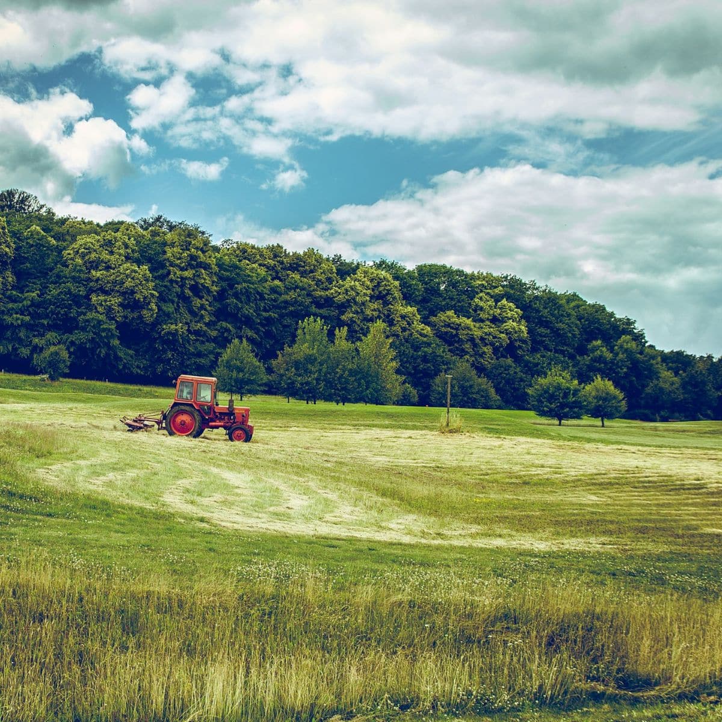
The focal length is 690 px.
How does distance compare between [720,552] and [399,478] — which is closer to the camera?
[720,552]

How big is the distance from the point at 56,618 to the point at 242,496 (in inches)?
467

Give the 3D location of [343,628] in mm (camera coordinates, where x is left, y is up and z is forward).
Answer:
(243, -3661, 9500)

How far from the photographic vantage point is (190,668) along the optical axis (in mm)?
7848

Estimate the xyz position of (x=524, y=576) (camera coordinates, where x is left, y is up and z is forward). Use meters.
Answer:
(-3.12, -4.10, 13.22)

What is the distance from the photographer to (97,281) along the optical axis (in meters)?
79.6

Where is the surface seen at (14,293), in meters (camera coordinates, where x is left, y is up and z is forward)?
(38.48, 7.51, 77.00)

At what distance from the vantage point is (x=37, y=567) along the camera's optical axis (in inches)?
395

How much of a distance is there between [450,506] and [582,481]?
10683 millimetres

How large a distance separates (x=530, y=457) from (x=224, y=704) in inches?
1333

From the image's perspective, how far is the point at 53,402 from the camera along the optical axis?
172ft

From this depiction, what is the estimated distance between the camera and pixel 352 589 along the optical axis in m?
10.9

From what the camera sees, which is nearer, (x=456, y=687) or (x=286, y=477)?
(x=456, y=687)

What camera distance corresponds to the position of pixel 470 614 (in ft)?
33.6

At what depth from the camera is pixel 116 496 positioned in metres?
17.8

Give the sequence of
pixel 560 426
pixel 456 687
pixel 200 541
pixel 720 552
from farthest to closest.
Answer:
1. pixel 560 426
2. pixel 720 552
3. pixel 200 541
4. pixel 456 687

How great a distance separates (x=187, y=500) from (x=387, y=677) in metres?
12.1

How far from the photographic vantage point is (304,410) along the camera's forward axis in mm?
57562

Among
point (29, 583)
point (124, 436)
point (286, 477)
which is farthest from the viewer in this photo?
point (124, 436)

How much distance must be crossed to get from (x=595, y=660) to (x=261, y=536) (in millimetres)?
8081

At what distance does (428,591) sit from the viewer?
11.0 m

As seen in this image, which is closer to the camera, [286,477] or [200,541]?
[200,541]

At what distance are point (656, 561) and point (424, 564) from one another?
6.30 meters
